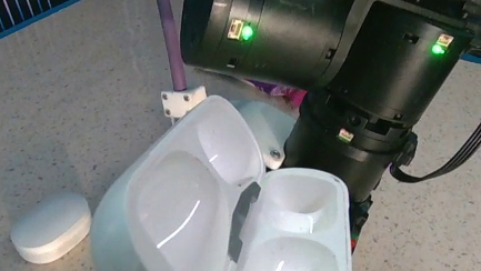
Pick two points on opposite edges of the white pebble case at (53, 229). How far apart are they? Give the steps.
True span ~ 4.4 cm
Opposite edges: (35, 205), (70, 250)
Span in pixels = sqrt((70 - 35)**2 + (250 - 205)**2) = 57 px
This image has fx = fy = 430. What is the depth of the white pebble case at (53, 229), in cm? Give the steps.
Depth = focal length * true span / span in pixels = 430 * 4.4 / 57 = 33.2 cm
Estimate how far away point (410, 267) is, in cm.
33.6
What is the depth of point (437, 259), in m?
0.343
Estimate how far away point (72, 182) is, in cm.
38.7
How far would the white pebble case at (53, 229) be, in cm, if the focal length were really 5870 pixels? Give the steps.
Depth = focal length * true span / span in pixels = 5870 * 4.4 / 57 = 453.1 cm
